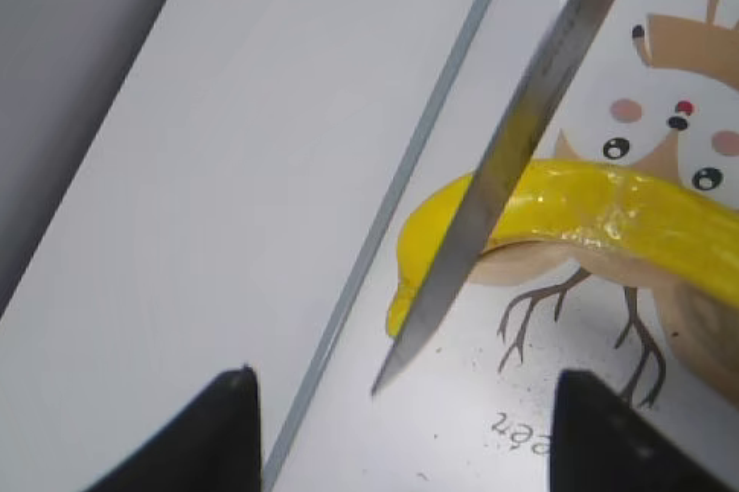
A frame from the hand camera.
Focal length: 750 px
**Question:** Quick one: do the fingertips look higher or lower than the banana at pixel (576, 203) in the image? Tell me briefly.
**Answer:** In the image, the fingertips appear lower than the banana at pixel (576, 203).

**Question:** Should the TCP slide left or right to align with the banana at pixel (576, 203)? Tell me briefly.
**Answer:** Right, no doubt.

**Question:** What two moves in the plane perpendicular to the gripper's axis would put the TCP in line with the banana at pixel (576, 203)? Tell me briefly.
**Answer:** It's 7.0 cm right and 2.1 cm down.

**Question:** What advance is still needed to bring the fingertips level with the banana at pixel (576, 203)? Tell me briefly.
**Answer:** 17.6 cm in the pointing direction.

